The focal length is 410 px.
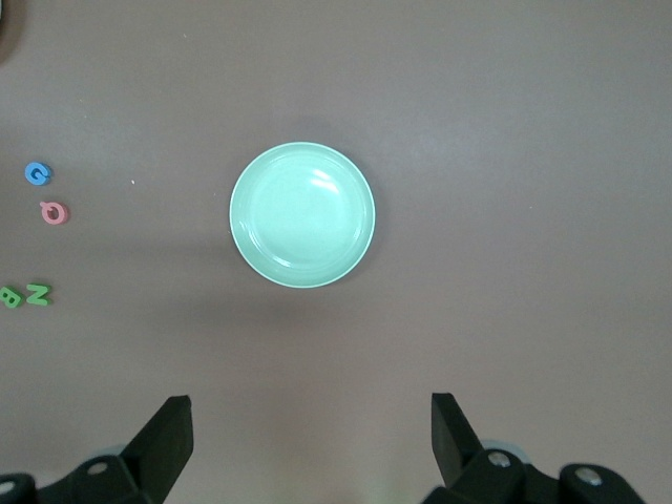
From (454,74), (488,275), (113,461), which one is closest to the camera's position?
(113,461)

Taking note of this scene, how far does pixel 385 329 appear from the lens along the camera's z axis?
0.599 metres

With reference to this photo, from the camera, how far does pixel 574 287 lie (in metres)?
0.581

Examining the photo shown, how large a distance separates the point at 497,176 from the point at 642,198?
0.204m

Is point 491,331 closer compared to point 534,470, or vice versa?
point 534,470

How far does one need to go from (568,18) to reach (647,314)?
42.6 centimetres

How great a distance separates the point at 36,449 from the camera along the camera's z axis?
0.650 metres

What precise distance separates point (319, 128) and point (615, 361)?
55.0 centimetres

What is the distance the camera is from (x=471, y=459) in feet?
0.356

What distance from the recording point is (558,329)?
59.2cm

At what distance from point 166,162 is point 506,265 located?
1.653ft

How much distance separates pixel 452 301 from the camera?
59.0 centimetres

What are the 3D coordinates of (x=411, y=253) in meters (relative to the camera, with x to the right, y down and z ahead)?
(0.103, 0.000, 0.580)

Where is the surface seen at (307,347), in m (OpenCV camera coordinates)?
(-0.047, 0.139, 0.608)

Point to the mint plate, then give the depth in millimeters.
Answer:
(302,214), 572 millimeters

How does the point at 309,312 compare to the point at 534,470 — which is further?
the point at 309,312

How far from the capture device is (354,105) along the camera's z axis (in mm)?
551

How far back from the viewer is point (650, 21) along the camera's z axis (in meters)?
0.523
